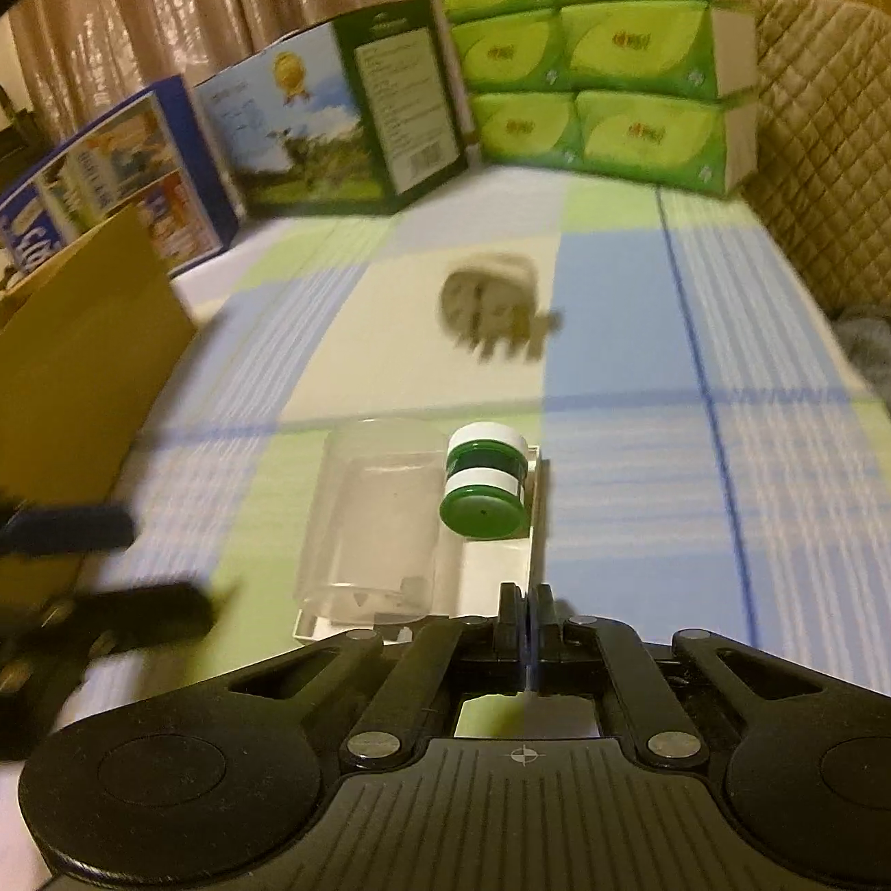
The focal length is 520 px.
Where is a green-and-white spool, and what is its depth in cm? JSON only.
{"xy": [488, 456], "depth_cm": 15.7}
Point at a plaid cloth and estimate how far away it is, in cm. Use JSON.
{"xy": [735, 486], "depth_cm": 19.1}
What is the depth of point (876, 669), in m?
0.134
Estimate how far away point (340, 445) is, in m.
0.240
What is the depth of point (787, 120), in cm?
39.7
